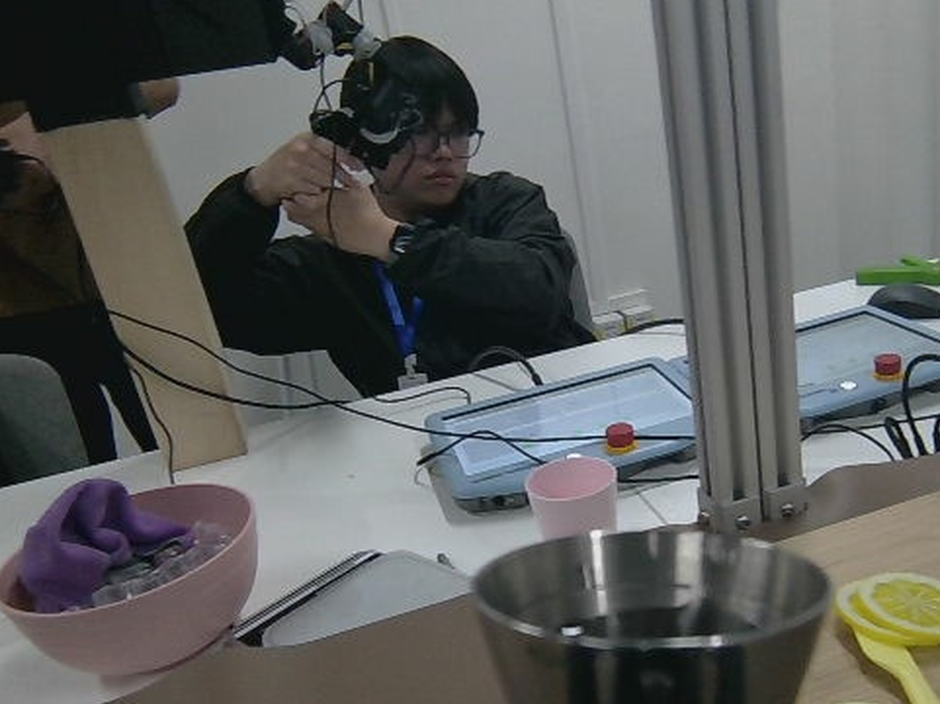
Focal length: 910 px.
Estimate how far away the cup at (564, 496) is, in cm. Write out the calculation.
Real span: about 7.1 cm
Opposite edges: (529, 501), (616, 490)
Span in the image = sqrt((616 - 529)^2 + (501 - 490)^2) = 88 px
Depth = focal length * real span / span in the image = 910 * 7.1 / 88 = 73.4 cm
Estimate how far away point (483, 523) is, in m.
0.874
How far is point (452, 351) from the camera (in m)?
1.353
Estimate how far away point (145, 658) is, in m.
0.677
